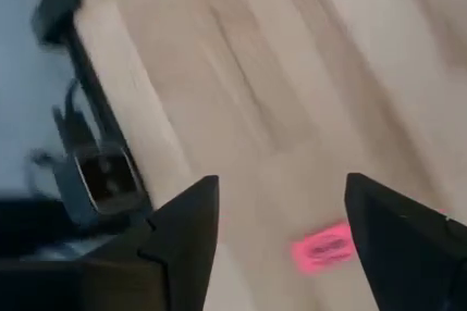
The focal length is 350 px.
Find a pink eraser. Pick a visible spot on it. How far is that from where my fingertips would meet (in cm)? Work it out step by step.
Where the fingertips would meet: pixel (281, 188), depth ≈ 10.9 cm
Pink eraser: pixel (323, 249), depth ≈ 21.6 cm
Ahead = object depth - fingertip depth = 21.6 - 10.9 = 10.7 cm
Right of the fingertips ≈ 3.6 cm
Down from the fingertips ≈ 5.6 cm
Total distance = √(ahead² + right² + down²) = √(10.7² + 3.6² + 5.6²) = 12.6 cm
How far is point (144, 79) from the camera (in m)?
0.270
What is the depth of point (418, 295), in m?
0.069
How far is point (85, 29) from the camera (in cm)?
29.1
